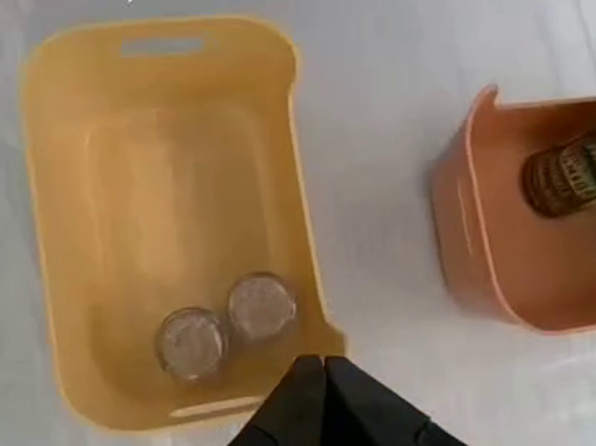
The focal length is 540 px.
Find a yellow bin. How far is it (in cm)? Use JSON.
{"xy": [165, 185], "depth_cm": 34.2}
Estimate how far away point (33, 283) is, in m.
0.33
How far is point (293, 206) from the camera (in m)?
0.32
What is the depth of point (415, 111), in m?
0.38
